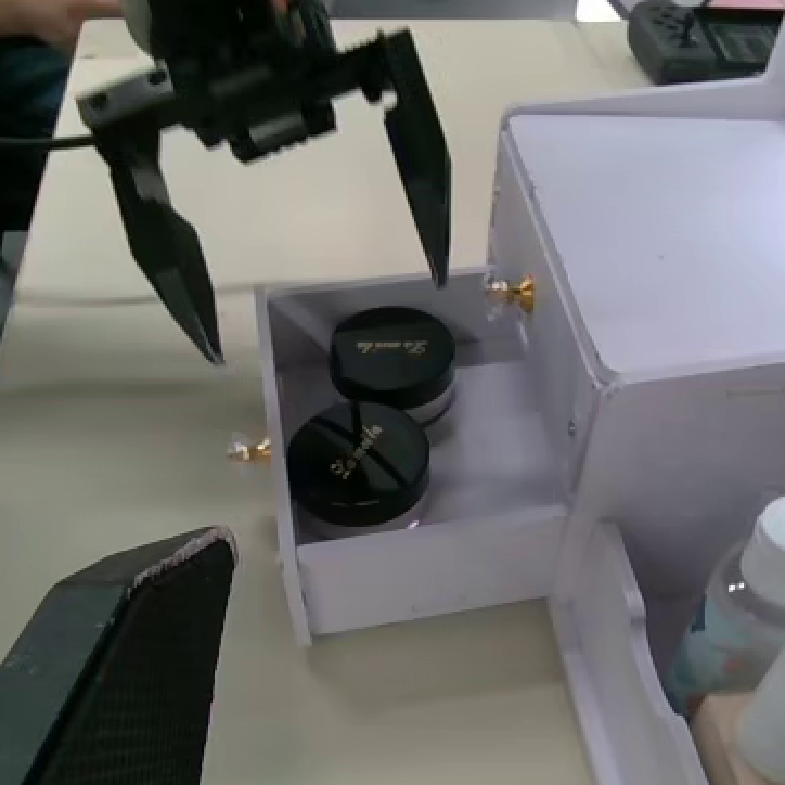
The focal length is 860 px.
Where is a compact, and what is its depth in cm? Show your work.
Pixel: (393, 352)
Edge pixels: (334, 337), (453, 378)
Apparent size = sqrt((453 - 334)^2 + (378 - 337)^2) = 126 px
Physical size ≈ 5.2 cm
Distance = focal length * physical size / apparent size = 860 * 5.2 / 126 = 35.5 cm
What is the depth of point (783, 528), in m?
0.208
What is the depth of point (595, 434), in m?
0.246
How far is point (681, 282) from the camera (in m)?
0.264
